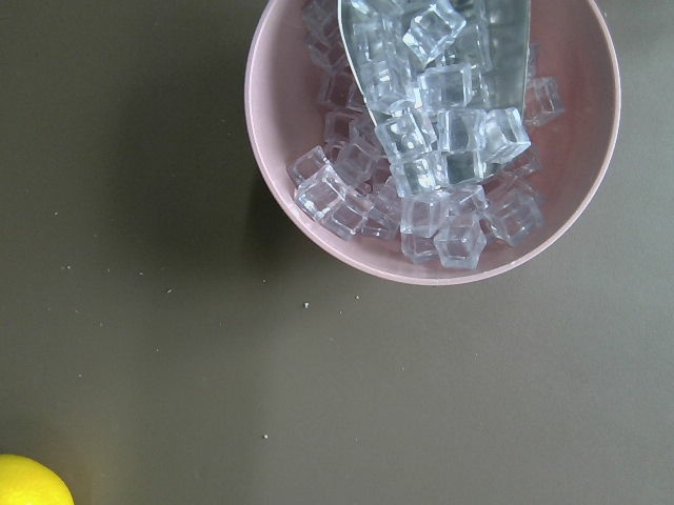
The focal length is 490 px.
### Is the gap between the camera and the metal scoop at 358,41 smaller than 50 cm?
Yes

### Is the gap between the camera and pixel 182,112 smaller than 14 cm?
No

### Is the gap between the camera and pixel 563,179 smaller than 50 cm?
Yes

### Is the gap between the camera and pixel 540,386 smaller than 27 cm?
No

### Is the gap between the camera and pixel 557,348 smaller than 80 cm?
Yes

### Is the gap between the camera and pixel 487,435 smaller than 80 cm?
Yes

